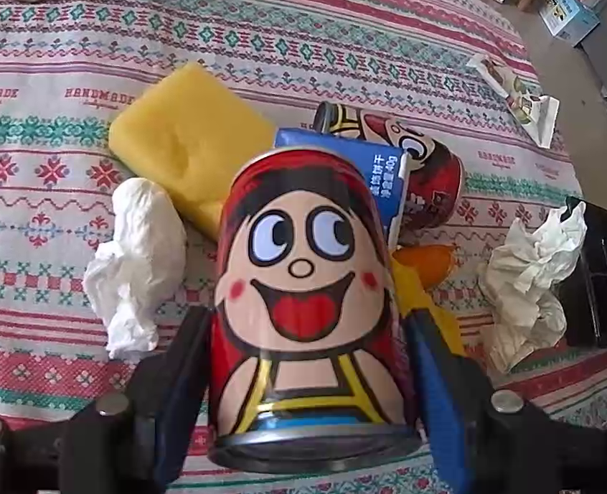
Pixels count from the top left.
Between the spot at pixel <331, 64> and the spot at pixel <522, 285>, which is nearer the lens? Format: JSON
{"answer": "spot at pixel <522, 285>"}
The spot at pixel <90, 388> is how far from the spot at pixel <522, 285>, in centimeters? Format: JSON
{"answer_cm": 21.9}
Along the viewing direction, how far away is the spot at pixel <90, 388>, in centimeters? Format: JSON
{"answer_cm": 16.6}
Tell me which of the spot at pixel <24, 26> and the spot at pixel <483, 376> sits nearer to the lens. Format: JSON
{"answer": "spot at pixel <483, 376>"}
